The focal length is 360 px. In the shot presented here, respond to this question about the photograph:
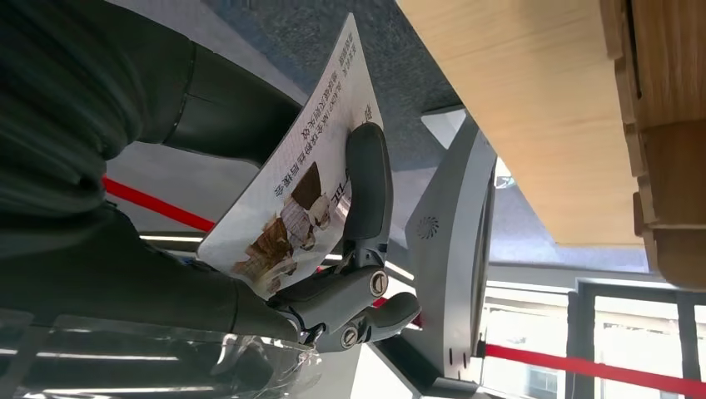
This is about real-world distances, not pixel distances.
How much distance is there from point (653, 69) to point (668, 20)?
0.066 ft

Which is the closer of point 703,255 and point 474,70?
point 703,255

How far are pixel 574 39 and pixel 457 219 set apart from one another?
1.100 m

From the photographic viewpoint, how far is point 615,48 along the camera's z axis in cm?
11.7

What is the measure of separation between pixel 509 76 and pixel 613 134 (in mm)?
107

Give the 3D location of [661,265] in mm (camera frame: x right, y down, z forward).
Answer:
(145, 29, 166)

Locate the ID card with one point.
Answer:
(291,204)

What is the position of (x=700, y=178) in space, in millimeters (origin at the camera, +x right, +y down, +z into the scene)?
(147, -11, 150)

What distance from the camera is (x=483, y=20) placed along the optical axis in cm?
22.2

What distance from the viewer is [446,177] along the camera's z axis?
1367 mm

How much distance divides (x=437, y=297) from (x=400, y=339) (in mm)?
182

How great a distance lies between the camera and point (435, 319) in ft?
3.728

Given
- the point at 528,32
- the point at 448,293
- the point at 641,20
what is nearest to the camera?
the point at 641,20

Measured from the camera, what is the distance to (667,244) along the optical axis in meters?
0.165

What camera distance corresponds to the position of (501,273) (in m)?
3.261

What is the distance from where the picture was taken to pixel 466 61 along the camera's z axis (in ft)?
0.834

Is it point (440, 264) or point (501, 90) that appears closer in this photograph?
point (501, 90)

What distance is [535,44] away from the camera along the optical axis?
22.8 cm
